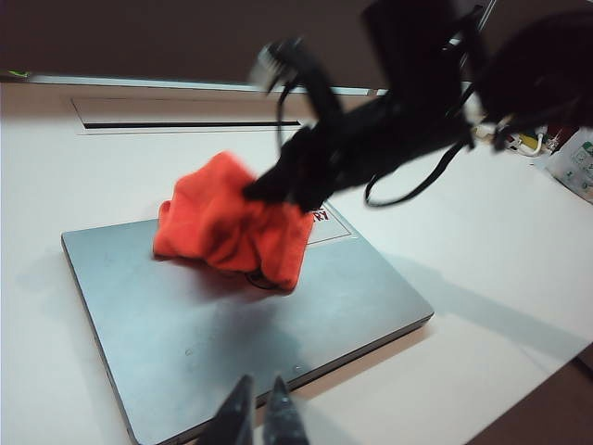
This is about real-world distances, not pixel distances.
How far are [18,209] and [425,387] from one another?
1.490ft

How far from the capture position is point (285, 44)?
34.5 cm

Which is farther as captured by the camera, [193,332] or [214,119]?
[214,119]

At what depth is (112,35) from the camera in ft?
2.135

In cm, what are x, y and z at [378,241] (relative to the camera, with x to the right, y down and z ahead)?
(10.4, 2.5, 58.9)

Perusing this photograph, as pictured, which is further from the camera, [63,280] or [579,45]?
[63,280]

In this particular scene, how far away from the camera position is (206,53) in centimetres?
75.3

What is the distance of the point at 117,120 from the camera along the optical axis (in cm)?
63.6

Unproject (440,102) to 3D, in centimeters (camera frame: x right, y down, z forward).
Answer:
(9.5, -8.5, 29.5)

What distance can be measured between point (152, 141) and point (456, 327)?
484 mm

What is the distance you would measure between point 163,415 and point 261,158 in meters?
0.442

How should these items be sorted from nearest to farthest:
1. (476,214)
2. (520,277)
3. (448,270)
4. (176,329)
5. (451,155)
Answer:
(451,155) < (176,329) < (448,270) < (520,277) < (476,214)

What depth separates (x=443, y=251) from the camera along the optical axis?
61.9cm

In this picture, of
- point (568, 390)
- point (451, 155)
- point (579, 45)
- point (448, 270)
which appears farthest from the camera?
point (448, 270)

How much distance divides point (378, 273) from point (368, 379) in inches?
5.24

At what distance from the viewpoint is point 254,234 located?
42.0 centimetres

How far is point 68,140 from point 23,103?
11.0cm

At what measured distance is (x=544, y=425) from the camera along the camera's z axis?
0.440m

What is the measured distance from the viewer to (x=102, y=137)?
0.589 metres

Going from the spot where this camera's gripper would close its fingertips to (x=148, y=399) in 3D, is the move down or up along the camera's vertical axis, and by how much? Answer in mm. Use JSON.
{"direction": "down", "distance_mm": 90}

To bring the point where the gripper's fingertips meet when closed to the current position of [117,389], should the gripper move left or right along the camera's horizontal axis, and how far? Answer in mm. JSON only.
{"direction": "left", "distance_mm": 128}

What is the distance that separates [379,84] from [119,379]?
935 mm

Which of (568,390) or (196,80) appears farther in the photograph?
(196,80)

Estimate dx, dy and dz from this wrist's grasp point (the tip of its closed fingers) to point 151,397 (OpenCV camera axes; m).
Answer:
(-0.103, 0.090, 0.216)

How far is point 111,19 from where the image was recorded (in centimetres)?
63.3

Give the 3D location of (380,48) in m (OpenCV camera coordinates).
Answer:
(0.054, -0.125, 0.301)

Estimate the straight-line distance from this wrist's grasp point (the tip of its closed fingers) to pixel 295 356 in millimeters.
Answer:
291
